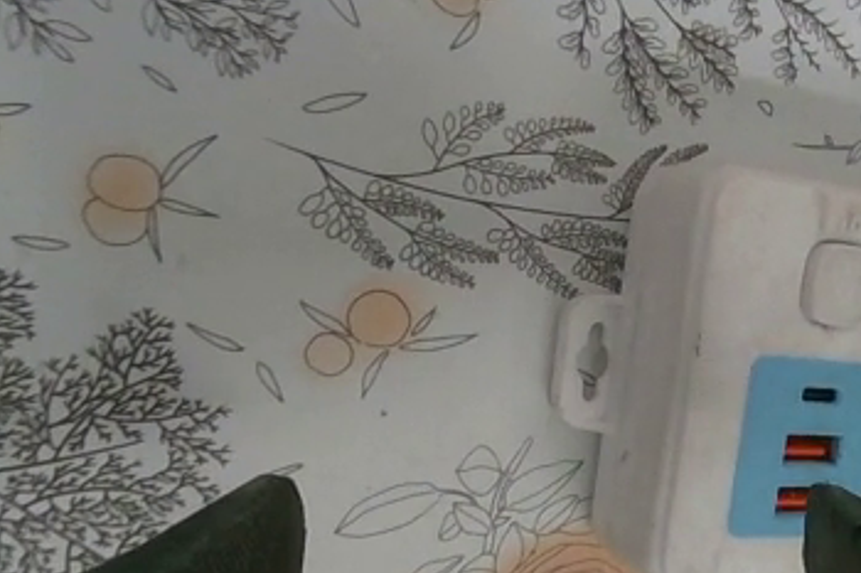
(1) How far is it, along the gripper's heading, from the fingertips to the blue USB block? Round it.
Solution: 3 cm.
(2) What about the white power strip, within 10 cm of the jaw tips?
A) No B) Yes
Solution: B
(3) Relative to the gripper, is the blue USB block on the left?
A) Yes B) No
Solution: B
